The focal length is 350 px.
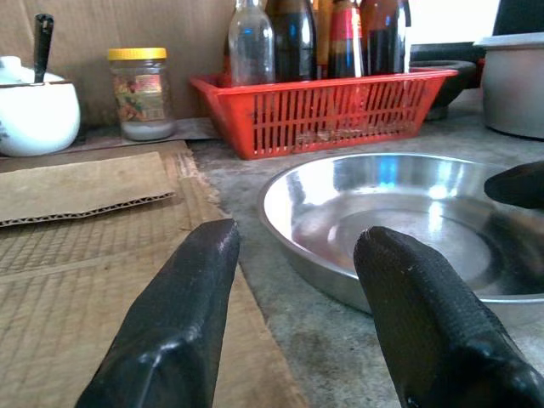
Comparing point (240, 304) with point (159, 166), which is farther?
point (159, 166)

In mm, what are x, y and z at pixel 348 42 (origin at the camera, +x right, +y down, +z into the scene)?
(88, -197, 420)

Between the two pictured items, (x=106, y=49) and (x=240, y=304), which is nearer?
(x=240, y=304)

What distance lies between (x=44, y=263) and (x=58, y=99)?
0.299 m

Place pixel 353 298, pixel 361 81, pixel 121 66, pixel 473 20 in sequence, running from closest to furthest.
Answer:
pixel 353 298
pixel 361 81
pixel 121 66
pixel 473 20

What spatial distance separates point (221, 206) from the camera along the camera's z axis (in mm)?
292

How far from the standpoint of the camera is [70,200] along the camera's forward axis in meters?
0.287

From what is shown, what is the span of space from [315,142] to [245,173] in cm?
11.0

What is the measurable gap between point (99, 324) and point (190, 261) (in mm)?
116

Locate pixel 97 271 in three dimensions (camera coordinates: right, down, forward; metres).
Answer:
(-0.104, 0.039, 0.199)

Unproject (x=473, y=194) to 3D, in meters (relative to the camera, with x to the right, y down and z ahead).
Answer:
(0.143, -0.007, 0.249)

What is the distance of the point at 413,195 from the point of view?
0.267 m

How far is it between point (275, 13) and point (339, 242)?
12.30 inches

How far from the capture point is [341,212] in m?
0.256

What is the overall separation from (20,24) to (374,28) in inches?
18.52

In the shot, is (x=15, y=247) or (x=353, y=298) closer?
(x=353, y=298)

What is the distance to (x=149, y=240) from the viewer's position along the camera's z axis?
229mm

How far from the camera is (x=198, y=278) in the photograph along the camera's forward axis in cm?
6.9

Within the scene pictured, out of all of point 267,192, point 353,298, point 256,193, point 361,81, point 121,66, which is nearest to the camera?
point 353,298

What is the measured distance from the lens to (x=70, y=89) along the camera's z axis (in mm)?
445

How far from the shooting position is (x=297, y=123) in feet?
1.326

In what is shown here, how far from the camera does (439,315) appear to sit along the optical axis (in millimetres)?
62

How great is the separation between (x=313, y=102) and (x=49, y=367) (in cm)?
34.2
